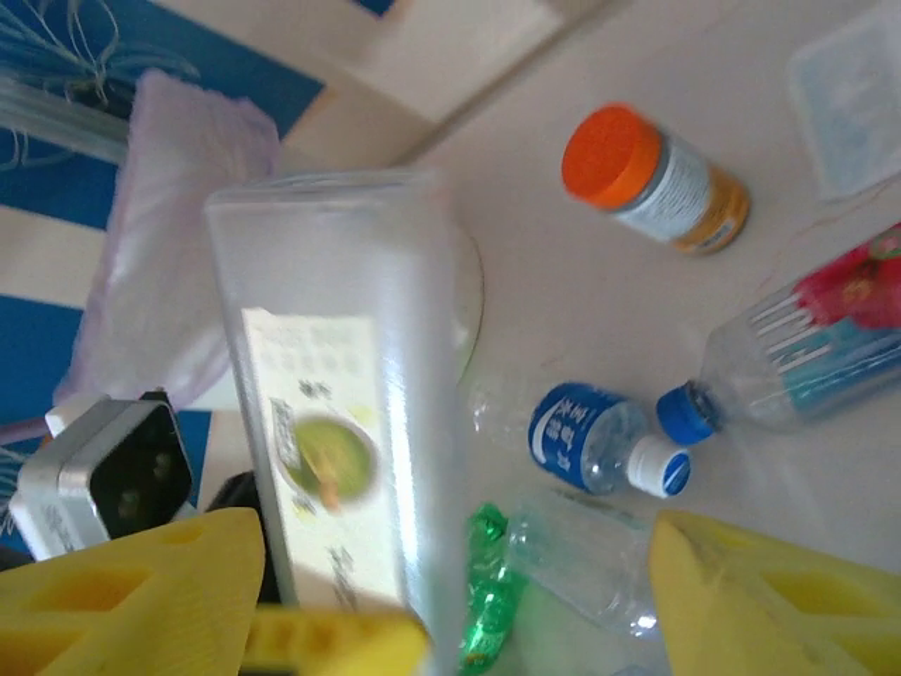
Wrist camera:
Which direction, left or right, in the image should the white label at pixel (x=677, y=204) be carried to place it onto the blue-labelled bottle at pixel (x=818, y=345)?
right

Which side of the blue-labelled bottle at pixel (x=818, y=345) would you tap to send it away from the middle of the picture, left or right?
left

